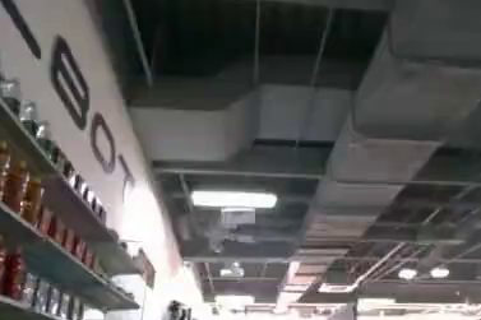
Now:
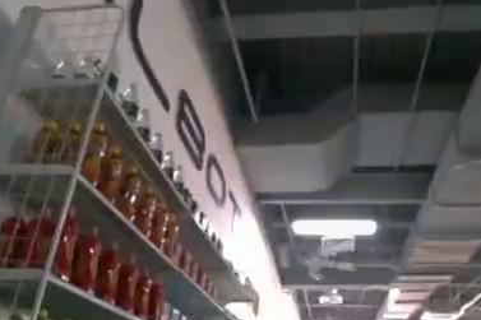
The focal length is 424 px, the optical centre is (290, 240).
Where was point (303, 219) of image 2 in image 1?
[202, 190]
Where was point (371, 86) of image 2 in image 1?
[274, 56]
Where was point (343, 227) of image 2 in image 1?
[244, 199]
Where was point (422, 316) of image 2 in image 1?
[321, 288]
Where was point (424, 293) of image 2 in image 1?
[322, 266]
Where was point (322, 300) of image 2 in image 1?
[223, 272]
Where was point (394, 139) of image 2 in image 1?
[294, 113]
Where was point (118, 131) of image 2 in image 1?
out of view
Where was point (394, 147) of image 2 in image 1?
[294, 121]
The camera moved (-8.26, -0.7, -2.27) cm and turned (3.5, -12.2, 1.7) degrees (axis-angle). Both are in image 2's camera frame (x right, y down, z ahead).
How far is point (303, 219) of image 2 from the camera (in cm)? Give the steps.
Same point in image 1: (202, 190)
Lens distortion: small
With the camera's turn undone = (202, 190) rotated by (-3.5, 12.2, -1.7) degrees = (293, 218)
Shift in x = 293 - 303 = -10 px
Pixels from centre = 293 - 290 = 3 px
Depth = (focal length * move right - pixels from centre * move ahead) / shift = (424 * (-8.26) - 3 * (-2.27)) / (-10) = (-3502.24 - (-6.81)) / (-10) = -3495.43 / (-10) = 349.5 cm
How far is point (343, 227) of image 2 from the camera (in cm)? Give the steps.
Same point in image 1: (244, 199)
Lens distortion: small
With the camera's turn undone = (244, 199) rotated by (-3.5, 12.2, -1.7) degrees = (334, 225)
Shift in x = 334 - 343 = -9 px, too small to triangulate
Estimated depth ≈ 336.8 cm
